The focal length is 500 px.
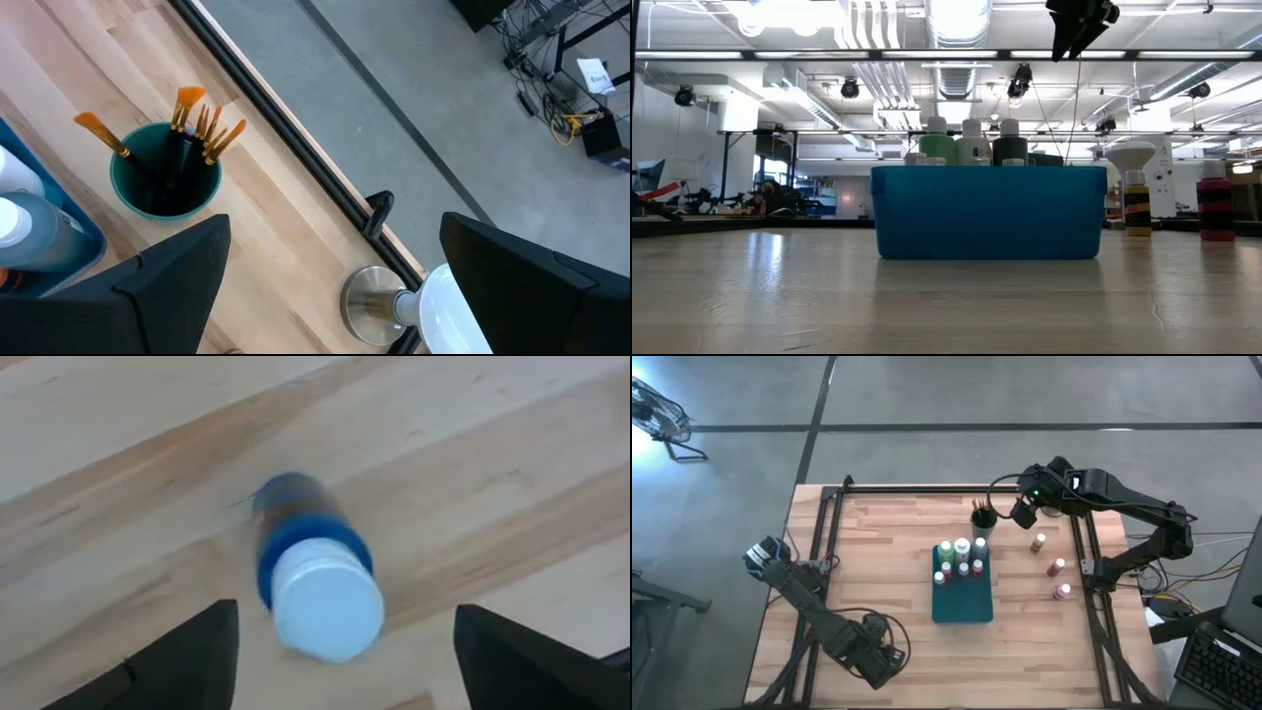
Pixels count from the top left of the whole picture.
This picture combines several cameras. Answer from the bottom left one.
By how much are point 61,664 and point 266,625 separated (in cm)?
9.4

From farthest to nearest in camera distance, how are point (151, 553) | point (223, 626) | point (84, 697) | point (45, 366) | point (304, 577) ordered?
point (151, 553) > point (45, 366) > point (304, 577) > point (223, 626) > point (84, 697)

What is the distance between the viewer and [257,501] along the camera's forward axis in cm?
20.2

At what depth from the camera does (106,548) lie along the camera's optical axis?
0.206 metres

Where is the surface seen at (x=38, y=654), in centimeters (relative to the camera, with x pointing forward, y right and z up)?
(21.5, -12.3, -5.4)

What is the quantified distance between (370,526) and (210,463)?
0.074m

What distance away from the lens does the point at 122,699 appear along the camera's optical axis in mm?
63

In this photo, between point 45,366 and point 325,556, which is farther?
point 45,366

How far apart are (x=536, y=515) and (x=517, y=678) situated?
0.537ft

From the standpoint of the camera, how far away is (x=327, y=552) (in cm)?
12.5

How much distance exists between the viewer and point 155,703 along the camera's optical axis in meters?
0.063

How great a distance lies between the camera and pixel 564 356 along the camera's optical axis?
20.8 centimetres

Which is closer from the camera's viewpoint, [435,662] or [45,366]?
[45,366]

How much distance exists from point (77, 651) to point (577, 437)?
241mm

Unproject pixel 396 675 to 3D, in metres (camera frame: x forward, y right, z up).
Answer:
(0.243, 0.039, -0.070)

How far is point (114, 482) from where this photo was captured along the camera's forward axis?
19.8 cm

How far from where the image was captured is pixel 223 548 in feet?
0.697
